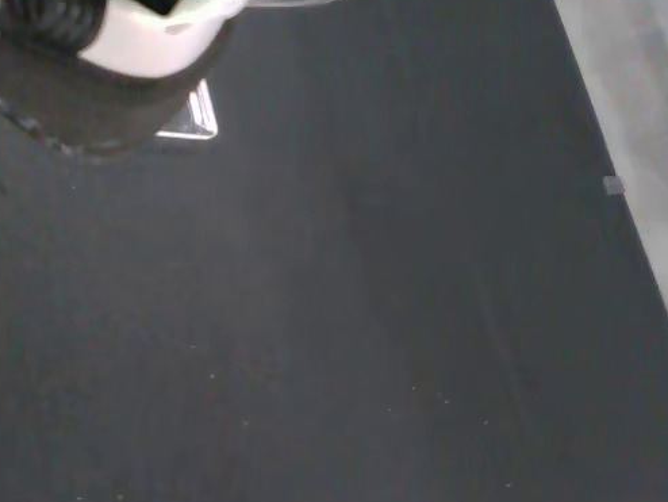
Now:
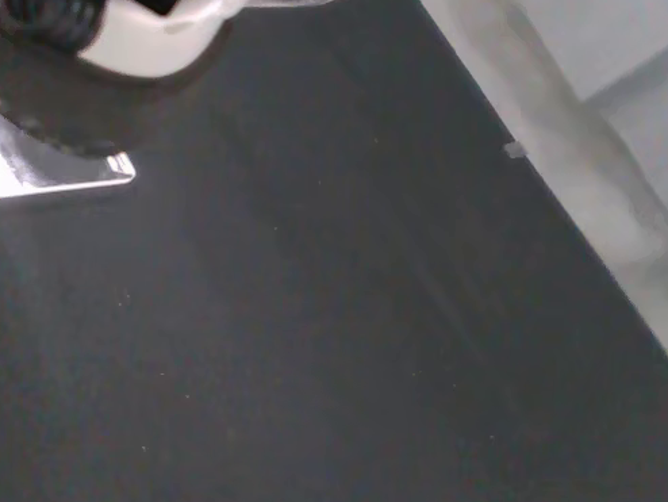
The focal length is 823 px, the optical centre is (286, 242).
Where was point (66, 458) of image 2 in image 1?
[74, 416]
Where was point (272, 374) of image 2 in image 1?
[301, 372]
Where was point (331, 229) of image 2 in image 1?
[401, 232]
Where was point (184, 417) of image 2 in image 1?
[202, 398]
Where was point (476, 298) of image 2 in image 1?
[530, 336]
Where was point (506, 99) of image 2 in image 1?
[617, 125]
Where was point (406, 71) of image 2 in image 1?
[523, 77]
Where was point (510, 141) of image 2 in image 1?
[610, 174]
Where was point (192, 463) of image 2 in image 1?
[198, 448]
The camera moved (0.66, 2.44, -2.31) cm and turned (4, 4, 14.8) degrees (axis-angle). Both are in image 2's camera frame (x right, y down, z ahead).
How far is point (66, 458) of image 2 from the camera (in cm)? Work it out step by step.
In image 1: (74, 416)
Lens distortion: small
Without the rotation = (74, 416) rotated by (-4, -4, -14.8) degrees = (69, 539)
Shift in y = 539 - 458 = 81 px
Pixels from centre = 539 - 242 = 297 px
Depth = (focal length * move down - pixels from centre * move ahead) / shift = (823 * 2.44 - 297 * (-2.31)) / 81 = (2008.12 - (-686.07)) / 81 = 2694.19 / 81 = 33.3 cm
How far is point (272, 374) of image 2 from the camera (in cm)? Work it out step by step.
In image 1: (301, 372)
Lens distortion: small
Without the rotation = (301, 372) rotated by (-4, -4, -14.8) degrees = (285, 430)
Shift in y = 430 - 374 = 56 px
Pixels from centre = 430 - 242 = 188 px
Depth = (focal length * move down - pixels from centre * move ahead) / shift = (823 * 2.44 - 188 * (-2.31)) / 56 = (2008.12 - (-434.28)) / 56 = 2442.4 / 56 = 43.6 cm
